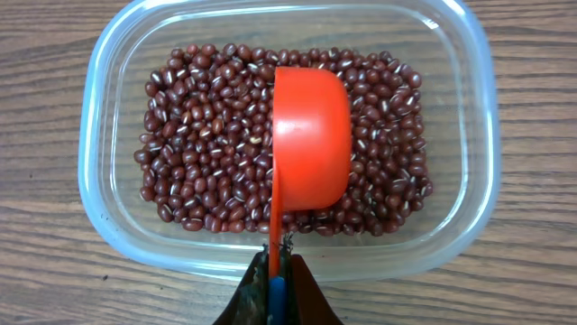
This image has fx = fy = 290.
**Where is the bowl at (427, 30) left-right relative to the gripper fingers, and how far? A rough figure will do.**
87 mm right

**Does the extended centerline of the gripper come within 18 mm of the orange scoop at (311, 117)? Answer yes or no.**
No

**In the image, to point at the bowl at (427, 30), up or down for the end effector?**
Up

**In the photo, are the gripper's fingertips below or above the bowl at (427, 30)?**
Below

